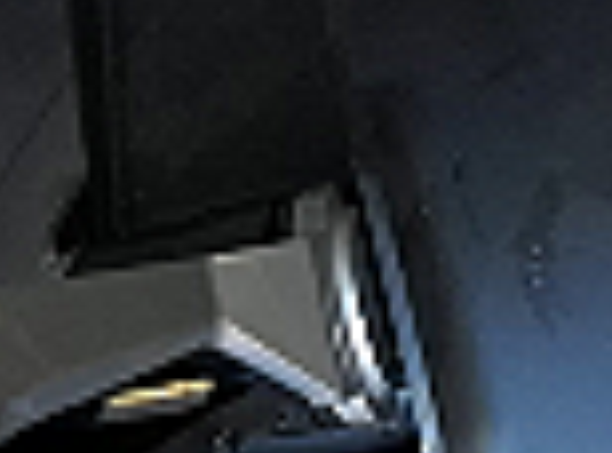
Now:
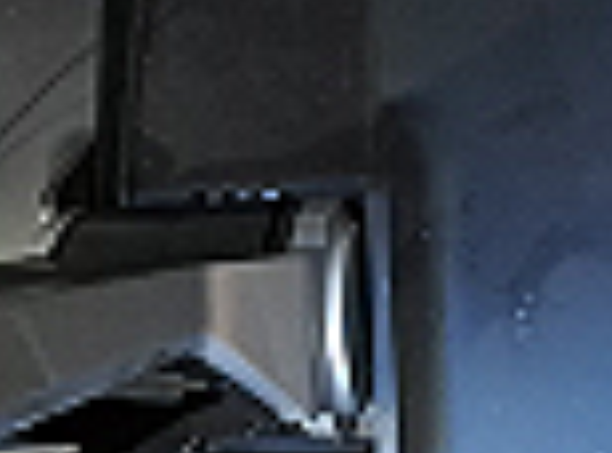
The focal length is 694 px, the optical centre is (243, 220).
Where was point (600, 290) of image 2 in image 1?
[605, 229]
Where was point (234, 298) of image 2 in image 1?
[241, 287]
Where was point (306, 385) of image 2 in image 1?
[331, 369]
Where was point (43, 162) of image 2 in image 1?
[40, 210]
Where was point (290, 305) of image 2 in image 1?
[299, 287]
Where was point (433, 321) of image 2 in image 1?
[447, 292]
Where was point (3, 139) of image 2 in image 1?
out of view
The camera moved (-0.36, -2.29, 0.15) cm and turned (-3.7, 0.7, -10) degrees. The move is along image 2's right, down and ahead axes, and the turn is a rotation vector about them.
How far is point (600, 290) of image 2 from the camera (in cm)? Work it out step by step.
Same point in image 1: (605, 229)
Lens distortion: small
With the camera's turn undone = (605, 229) rotated by (3.7, -0.7, 10) degrees = (591, 246)
Parallax in y = 246 - 290 = -44 px
Pixels from centre = 246 - 220 = 26 px
Depth = (focal length * move down - pixels from centre * move ahead) / parallax = (694 * (-2.29) - 26 * 0.15) / (-44) = (-1589.26 - 3.9) / (-44) = -1593.16 / (-44) = 36.2 cm
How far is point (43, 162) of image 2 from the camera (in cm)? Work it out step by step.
Same point in image 1: (40, 210)
Lens distortion: small
With the camera's turn undone = (40, 210) rotated by (3.7, -0.7, 10) degrees = (39, 129)
Parallax in y = 129 - 162 = -33 px
Pixels from centre = 129 - 220 = -91 px
Depth = (focal length * move down - pixels from centre * move ahead) / parallax = (694 * (-2.29) - (-91) * 0.15) / (-33) = (-1589.26 - (-13.65)) / (-33) = -1575.61 / (-33) = 47.7 cm
